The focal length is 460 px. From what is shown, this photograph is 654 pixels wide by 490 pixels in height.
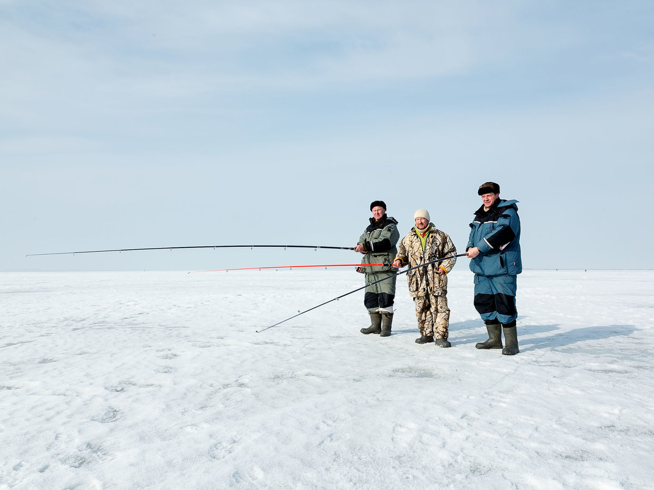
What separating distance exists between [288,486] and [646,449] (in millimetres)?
1951

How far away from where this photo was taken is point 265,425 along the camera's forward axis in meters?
2.91

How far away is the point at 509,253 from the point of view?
15.8ft

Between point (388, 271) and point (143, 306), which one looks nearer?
point (388, 271)

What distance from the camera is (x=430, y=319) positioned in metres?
5.79

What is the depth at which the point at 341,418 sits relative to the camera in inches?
119

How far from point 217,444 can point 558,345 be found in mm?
4677

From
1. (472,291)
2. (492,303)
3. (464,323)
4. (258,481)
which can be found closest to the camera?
(258,481)

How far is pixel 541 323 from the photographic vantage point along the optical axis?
7.68 m

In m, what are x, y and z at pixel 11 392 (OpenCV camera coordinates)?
(-2.54, 1.19, 3.75)

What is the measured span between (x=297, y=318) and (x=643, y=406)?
589cm

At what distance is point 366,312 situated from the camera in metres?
9.20

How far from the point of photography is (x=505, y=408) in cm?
316

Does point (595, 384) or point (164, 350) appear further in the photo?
point (164, 350)

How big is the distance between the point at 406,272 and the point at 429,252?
1.30 ft

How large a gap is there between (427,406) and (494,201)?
2.67 meters

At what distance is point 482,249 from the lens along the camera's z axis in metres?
4.83

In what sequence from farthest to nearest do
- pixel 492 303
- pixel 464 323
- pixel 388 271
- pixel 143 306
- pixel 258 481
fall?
pixel 143 306
pixel 464 323
pixel 388 271
pixel 492 303
pixel 258 481

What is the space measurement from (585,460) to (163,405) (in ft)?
8.92

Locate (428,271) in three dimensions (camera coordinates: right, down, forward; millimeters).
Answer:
(1254, 323, 5623)

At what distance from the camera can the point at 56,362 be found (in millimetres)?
4861

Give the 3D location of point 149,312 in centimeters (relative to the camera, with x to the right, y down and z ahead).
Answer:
(-363, 138, 946)

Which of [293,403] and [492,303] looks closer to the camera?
[293,403]
